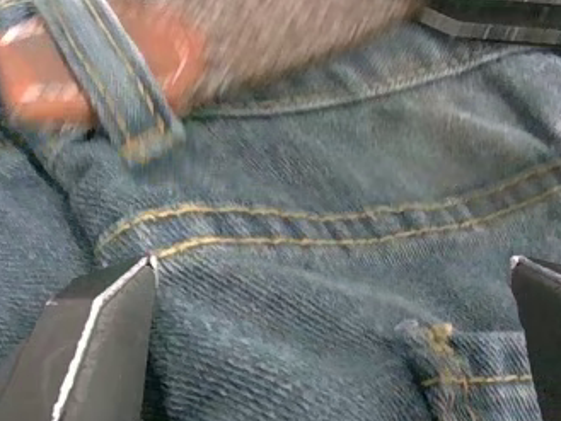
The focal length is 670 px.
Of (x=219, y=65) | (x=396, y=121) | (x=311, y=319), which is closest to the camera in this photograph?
(x=311, y=319)

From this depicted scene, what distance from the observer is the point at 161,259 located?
10.8 centimetres

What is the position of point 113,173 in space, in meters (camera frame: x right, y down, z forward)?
(-0.030, -0.007, 0.121)

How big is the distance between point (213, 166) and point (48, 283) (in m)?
0.04

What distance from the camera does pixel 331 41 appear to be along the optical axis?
0.14 meters

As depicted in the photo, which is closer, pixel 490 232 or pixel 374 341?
pixel 374 341

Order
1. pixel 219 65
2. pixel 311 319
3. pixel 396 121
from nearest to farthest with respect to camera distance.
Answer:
1. pixel 311 319
2. pixel 219 65
3. pixel 396 121

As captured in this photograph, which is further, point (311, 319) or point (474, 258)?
point (474, 258)

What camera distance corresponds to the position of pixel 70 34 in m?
0.13

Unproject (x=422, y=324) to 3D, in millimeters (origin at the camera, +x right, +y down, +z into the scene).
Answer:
(24, 20, 115)

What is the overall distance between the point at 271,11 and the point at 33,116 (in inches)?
2.06

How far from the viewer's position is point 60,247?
11.2 cm

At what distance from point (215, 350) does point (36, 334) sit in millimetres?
30

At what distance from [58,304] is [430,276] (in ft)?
0.27

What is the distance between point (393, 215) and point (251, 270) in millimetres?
47

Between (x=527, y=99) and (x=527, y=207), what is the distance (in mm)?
45

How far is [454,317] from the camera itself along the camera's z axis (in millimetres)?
128

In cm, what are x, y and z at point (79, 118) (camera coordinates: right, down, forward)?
(-3.7, -1.7, 12.5)

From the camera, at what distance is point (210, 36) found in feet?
0.45

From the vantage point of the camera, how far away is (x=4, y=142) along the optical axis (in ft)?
0.41

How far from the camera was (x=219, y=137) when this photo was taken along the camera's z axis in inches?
5.58

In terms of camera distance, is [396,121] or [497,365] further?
[396,121]

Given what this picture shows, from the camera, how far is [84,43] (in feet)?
0.42
